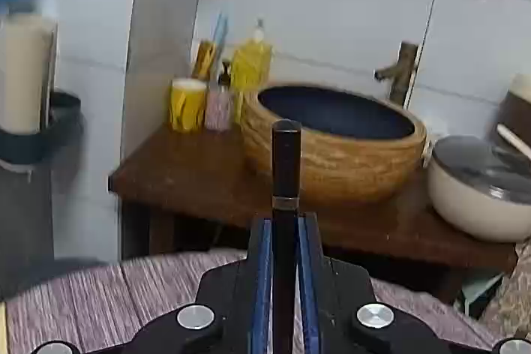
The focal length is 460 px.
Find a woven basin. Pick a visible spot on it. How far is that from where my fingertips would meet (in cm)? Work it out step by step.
Where the fingertips would meet: pixel (282, 229), depth ~ 13.1 cm
Woven basin: pixel (363, 145), depth ~ 78.4 cm
Ahead = object depth - fingertip depth = 78.4 - 13.1 = 65.3 cm
Right of the fingertips ~ 13.7 cm
Down from the fingertips ~ 2.7 cm
Distance = sqrt(ahead**2 + right**2 + down**2) = sqrt(65.3**2 + 13.7**2 + 2.7**2) = 66.8 cm
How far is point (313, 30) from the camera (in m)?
1.15
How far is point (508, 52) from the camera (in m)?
1.12
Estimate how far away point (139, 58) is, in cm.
86.4
